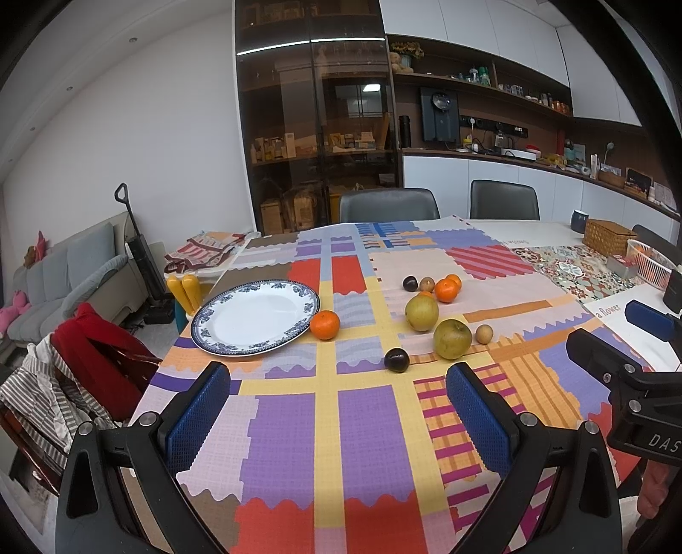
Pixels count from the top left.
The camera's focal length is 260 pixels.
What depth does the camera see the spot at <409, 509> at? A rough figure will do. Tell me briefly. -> Roughly 6 in.
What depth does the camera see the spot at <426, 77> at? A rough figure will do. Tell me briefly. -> Roughly 44 in.
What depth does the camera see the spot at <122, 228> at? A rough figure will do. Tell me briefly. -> Roughly 59 in.
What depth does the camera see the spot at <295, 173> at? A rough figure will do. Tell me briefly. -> Roughly 54 in.
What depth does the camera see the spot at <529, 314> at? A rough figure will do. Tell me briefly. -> Roughly 14 in.
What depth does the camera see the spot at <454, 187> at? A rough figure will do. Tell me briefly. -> Roughly 50 in.
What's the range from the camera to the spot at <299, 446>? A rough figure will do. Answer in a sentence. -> The spot at <299, 446> sits about 9 in away.
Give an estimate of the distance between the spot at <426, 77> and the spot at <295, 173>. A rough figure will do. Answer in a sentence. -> I get 40 in.
